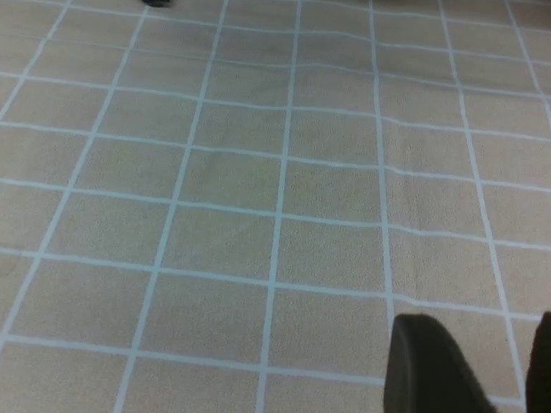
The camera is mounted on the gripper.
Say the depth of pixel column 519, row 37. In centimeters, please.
42.7cm
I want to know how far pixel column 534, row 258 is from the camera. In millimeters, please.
285mm
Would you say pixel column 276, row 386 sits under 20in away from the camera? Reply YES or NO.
YES
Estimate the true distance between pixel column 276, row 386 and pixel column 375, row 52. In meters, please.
0.238m
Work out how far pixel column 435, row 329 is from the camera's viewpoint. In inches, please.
4.3in
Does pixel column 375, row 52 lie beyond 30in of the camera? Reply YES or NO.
NO
